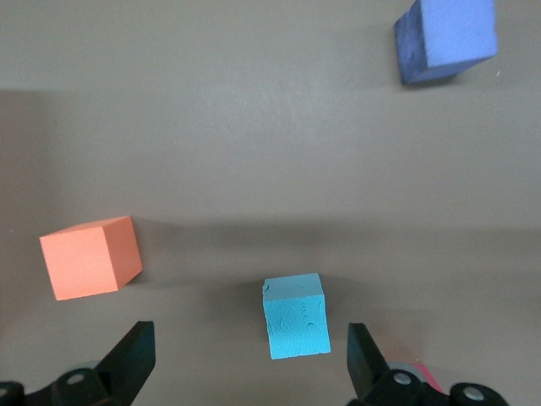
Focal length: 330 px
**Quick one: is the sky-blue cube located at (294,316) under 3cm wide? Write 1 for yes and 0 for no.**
0

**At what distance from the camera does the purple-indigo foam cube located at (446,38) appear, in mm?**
271mm, roughly.

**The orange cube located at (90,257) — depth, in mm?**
298mm or so.

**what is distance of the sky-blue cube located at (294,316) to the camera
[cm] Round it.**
30cm from the camera.

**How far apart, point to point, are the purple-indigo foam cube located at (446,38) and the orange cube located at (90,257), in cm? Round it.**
36cm

